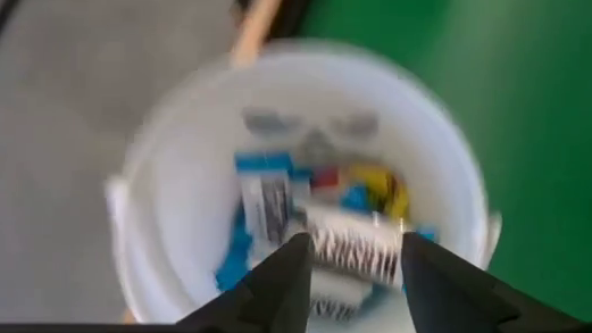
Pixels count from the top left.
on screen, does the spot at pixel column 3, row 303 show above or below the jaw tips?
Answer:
below
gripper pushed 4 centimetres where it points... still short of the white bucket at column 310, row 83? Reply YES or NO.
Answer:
YES
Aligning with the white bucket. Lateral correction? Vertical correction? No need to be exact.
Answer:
left by 2 centimetres, up by 4 centimetres
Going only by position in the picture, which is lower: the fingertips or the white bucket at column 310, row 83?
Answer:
the fingertips
